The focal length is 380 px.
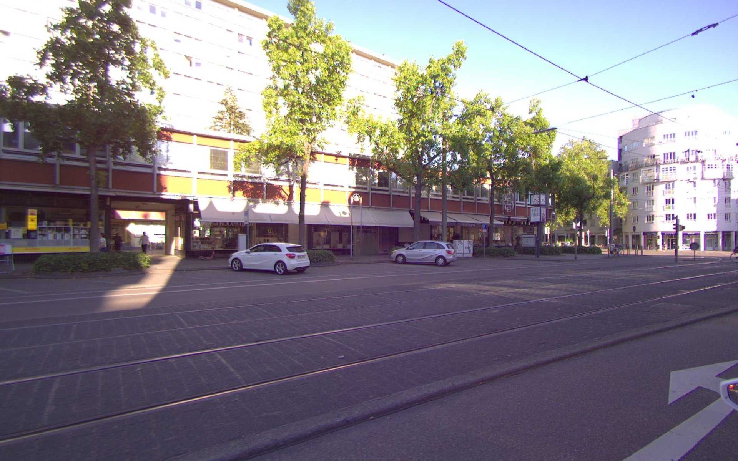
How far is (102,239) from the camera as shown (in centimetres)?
2054

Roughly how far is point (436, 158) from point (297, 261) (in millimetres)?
16210

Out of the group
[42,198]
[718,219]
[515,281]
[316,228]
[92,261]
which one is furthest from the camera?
[718,219]

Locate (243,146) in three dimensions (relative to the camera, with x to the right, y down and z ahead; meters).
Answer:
(-7.35, -4.74, 21.63)

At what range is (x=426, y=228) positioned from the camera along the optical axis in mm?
38276

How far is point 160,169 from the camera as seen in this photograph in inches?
900

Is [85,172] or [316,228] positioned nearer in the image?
[85,172]

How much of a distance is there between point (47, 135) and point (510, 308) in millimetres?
20043

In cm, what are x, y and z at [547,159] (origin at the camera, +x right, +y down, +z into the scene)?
(1761, -712, 3795)

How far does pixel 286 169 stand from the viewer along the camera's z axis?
27680 mm

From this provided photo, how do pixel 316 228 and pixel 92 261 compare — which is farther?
pixel 316 228

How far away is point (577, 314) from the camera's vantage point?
23.3ft

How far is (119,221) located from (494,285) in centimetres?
6112

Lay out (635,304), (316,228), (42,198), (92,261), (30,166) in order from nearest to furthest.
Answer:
(635,304) < (92,261) < (30,166) < (42,198) < (316,228)

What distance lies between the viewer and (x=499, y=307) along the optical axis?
25.5 ft

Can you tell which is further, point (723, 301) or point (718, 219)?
point (718, 219)

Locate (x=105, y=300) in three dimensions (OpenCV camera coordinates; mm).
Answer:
(-6514, 1578, 9245)

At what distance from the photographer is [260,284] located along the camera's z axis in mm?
12551

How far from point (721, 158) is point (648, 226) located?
15603 mm

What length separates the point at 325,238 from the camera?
122 ft

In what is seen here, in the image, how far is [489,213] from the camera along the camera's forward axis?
34.9m

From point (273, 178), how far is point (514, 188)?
22.0m

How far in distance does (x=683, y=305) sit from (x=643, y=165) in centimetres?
8110
